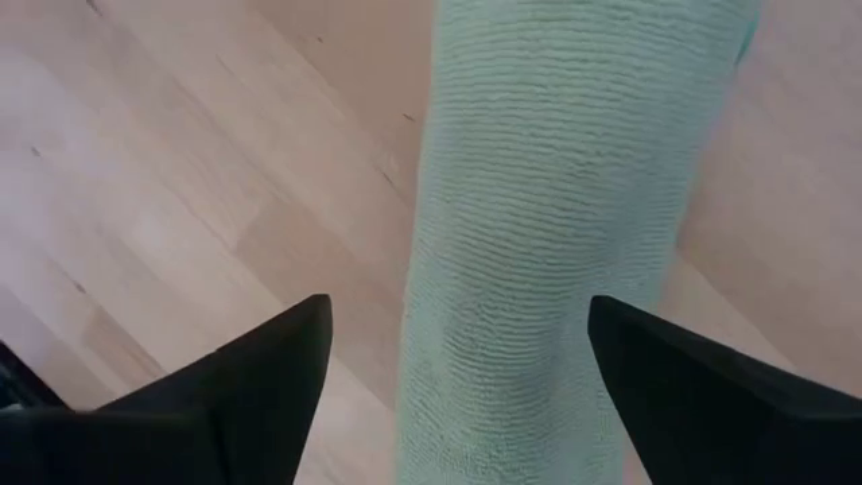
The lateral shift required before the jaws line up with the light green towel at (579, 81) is 2.6 centimeters right.
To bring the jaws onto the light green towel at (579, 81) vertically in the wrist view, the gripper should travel 5.5 centimeters up.
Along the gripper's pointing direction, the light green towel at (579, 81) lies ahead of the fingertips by 2.2 centimeters.
